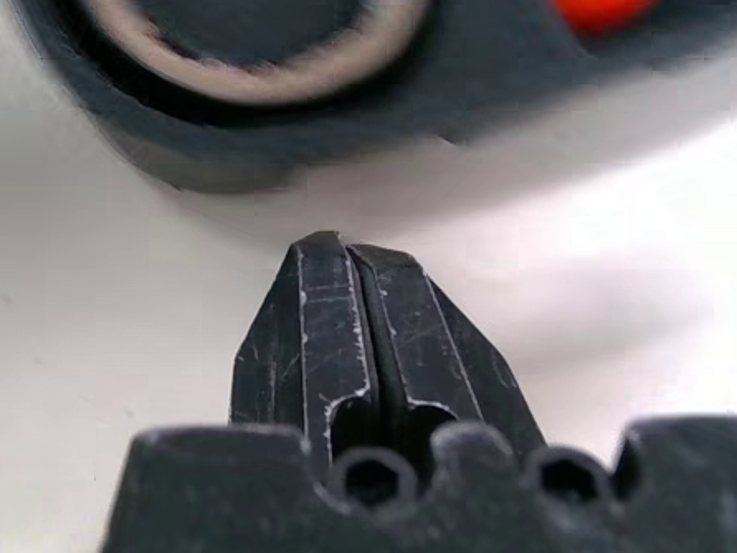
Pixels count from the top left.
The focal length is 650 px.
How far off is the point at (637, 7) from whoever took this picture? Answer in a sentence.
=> The point at (637, 7) appears at a camera distance of 11.0 cm.
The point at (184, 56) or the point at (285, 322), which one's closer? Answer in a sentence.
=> Of the point at (285, 322) and the point at (184, 56), the lower depth value goes to the point at (285, 322).
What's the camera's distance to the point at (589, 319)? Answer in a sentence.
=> The distance from the camera to the point at (589, 319) is 12.2 cm.
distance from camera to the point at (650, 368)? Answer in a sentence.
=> Relative to the camera, the point at (650, 368) sits at a depth of 12.2 cm.
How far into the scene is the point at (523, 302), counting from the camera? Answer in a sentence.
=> The photo places the point at (523, 302) at a depth of 12.0 cm.
